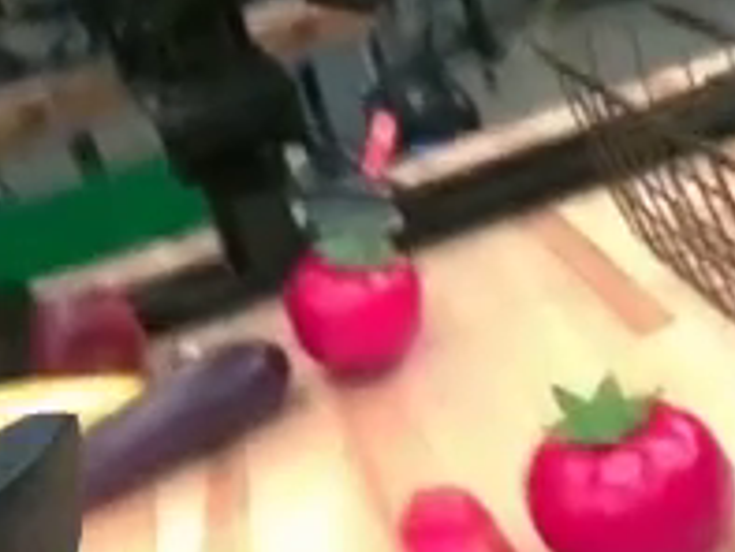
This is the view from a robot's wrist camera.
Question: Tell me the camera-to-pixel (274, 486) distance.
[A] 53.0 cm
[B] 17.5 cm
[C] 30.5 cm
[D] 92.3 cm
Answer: A

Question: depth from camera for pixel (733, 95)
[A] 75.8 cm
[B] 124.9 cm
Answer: A

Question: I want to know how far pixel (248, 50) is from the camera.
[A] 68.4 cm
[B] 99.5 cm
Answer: A

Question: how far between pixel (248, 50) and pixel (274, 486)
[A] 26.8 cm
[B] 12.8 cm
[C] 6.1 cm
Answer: A

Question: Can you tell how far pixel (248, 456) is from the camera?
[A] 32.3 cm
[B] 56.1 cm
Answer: B

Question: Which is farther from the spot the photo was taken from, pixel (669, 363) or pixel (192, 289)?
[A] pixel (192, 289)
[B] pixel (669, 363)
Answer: A

